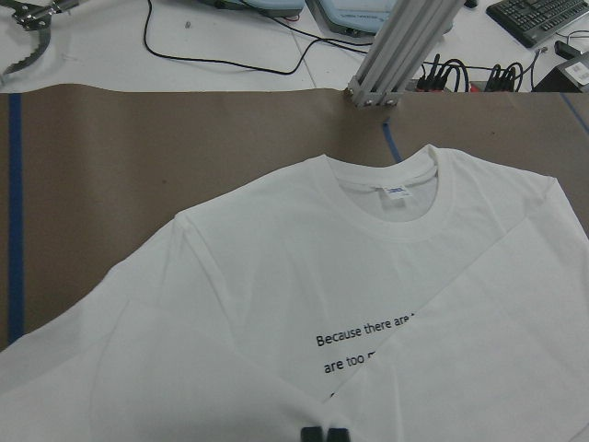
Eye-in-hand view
Could you estimate how far the point at column 367, row 286 is from the camera? Roughly is fine. -> 42 cm
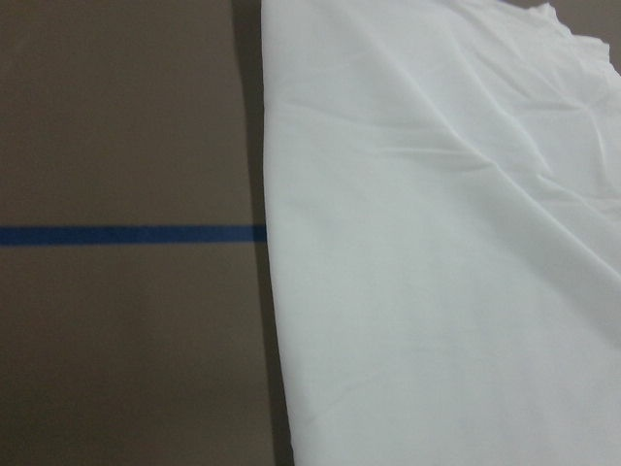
Could you estimate how far the point at column 449, row 166 is from the camera? Roughly is fine. -> 30 cm
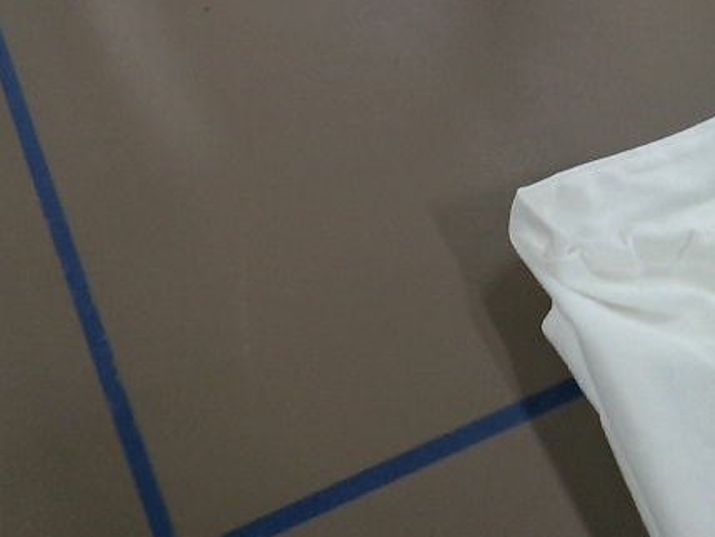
Could you estimate how far the point at column 602, row 214 is from the camera? Roughly is fine. -> 40 cm
